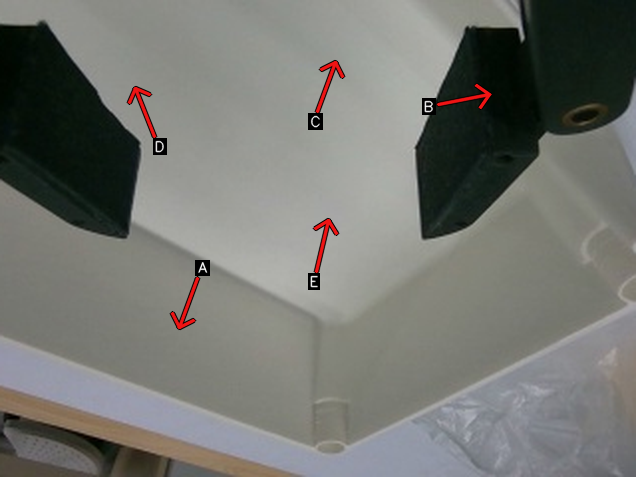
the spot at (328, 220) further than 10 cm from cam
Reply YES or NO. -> YES
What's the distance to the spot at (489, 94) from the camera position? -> I'd say 6.8 cm.
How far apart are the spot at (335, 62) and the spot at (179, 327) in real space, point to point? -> approx 14.8 cm
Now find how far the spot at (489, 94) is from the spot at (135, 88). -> Looks like 16.0 cm.
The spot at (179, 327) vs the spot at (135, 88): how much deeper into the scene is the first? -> Around 3.9 cm deeper.
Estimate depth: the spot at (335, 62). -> Somewhere near 17.6 cm.
